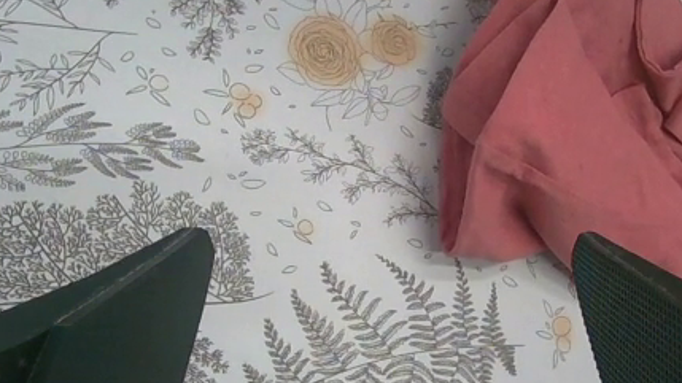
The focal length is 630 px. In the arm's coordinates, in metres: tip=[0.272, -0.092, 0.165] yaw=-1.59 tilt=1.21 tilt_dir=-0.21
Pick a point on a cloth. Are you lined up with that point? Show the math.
Cloth: pixel (633, 127)
Where the gripper would land if lowered vertically: (243, 294)
Error right in the picture ≈ 0.232 m
Error up in the picture ≈ 0.110 m
Picture right, in the arm's axes = (cos(yaw), sin(yaw)) = (cos(-1.59), sin(-1.59)) = (-0.019, -1.000)
Picture up, in the arm's axes = (-sin(yaw), cos(yaw)) = (1.000, -0.019)
Move = error right * picture right + error up * picture up = 0.232 * (-0.019, -1.000) + 0.110 * (1.000, -0.019) = (0.106, -0.234) m
Target = tip + move = (0.272, -0.092) + (0.106, -0.234) = (0.378, -0.326) m
Distance to move = sqrt(0.106^2 + (-0.234)^2) = 0.257 m
Lined up (within 0.02 m)? 0.257 >= 0.02, so no
